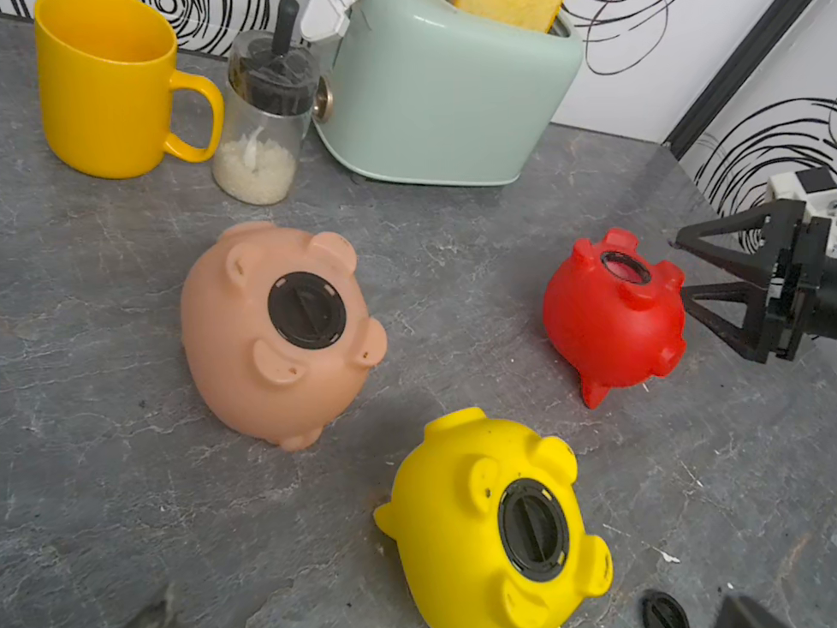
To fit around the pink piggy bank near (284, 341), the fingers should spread 109 mm.
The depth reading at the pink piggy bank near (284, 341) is 296 mm.
